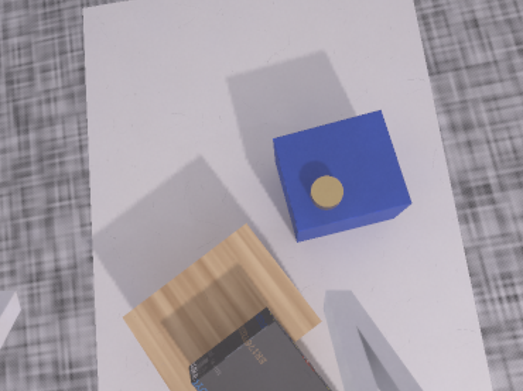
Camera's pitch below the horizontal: 77 degrees
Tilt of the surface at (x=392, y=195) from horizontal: 0 degrees
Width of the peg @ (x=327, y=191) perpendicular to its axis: 19 mm
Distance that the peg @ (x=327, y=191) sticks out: 10 mm
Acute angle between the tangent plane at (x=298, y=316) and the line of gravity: 90 degrees
